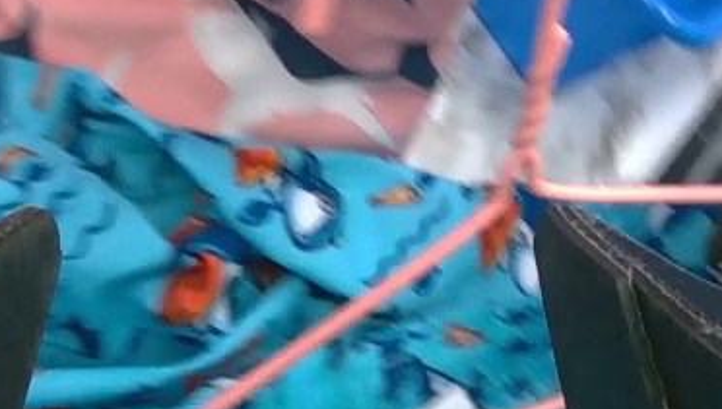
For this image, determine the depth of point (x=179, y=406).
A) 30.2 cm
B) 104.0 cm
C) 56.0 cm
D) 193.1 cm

A

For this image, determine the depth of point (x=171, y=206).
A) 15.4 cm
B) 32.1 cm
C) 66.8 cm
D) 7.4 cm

B

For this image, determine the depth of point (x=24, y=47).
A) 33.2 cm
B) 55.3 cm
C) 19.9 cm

A

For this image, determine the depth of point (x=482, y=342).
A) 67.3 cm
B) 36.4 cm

B

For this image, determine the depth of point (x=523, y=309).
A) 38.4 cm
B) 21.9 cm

A

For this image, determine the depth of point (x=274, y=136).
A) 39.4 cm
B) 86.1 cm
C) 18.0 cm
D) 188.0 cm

A

